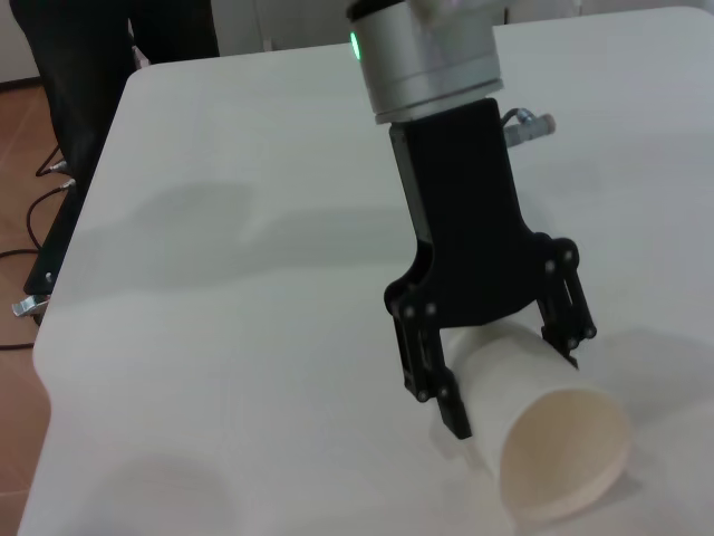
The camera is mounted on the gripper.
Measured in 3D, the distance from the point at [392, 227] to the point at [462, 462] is 7.9 inches.
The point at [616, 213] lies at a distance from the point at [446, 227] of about 10.5 inches.
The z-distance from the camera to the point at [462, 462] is 14.1 inches.
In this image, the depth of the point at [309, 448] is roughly 14.5 inches.
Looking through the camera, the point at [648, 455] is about 14.0 inches away.
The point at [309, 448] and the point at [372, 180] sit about 9.9 inches from each other.
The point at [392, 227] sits 19.8 inches from the camera.
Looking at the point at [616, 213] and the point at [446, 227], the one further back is the point at [616, 213].
